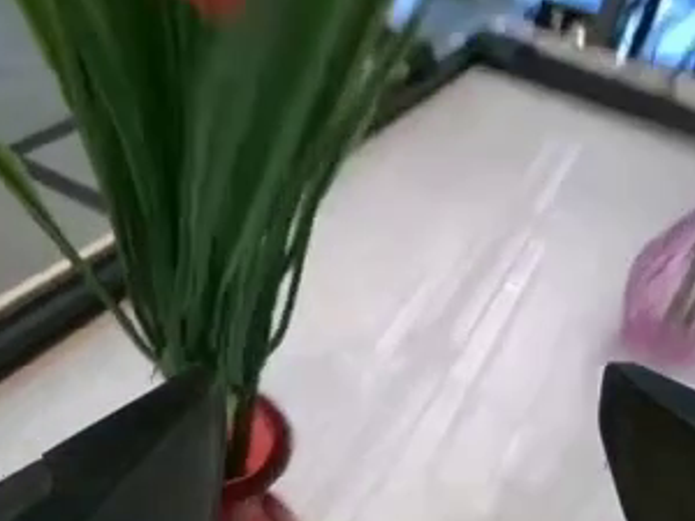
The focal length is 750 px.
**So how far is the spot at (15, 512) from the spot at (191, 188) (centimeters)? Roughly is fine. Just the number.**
7

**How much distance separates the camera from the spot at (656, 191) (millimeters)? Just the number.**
588

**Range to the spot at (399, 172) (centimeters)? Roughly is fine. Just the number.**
54

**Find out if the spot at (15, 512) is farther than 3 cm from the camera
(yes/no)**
yes

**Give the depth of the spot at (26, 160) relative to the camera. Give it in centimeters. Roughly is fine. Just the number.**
203

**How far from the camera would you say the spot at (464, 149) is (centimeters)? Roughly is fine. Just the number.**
59

